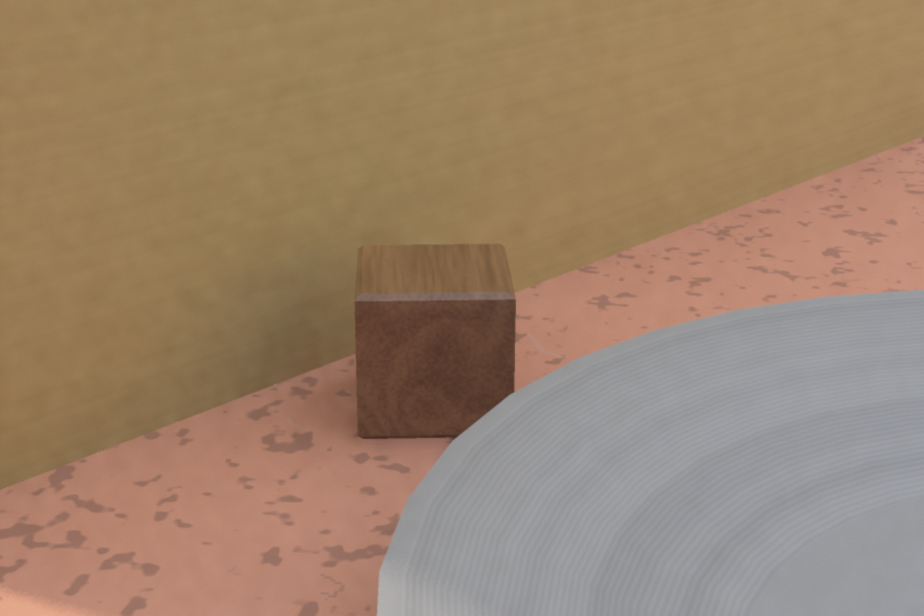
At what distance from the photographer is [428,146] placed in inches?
12.83

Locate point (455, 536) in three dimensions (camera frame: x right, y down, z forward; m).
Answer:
(-0.001, 0.032, 0.213)

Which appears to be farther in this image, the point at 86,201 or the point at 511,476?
the point at 86,201

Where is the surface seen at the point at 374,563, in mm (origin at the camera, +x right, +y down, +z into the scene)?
(-14, 42, 244)

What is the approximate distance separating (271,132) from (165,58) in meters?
0.03

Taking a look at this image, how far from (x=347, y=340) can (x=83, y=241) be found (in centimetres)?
7.3

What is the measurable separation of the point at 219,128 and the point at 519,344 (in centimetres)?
8.6

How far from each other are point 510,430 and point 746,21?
201 mm

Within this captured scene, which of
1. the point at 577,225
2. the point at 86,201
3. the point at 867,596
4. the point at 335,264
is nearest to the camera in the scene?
the point at 867,596

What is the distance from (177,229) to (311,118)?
37mm

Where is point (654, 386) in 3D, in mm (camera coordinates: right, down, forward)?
(34, 14, 265)

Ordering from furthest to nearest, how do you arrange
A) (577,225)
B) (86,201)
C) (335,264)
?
1. (577,225)
2. (335,264)
3. (86,201)

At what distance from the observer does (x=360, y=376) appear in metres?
0.28

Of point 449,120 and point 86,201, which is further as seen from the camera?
point 449,120

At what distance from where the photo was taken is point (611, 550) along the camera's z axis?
0.23 meters

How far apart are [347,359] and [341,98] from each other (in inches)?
2.23

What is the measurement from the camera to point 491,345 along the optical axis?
0.917 ft

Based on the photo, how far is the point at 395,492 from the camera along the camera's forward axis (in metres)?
0.27

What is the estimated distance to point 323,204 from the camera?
0.31m

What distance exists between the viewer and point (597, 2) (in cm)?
35.6

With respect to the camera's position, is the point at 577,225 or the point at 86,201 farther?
the point at 577,225

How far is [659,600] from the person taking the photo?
0.22m

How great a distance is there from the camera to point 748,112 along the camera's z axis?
1.366 feet
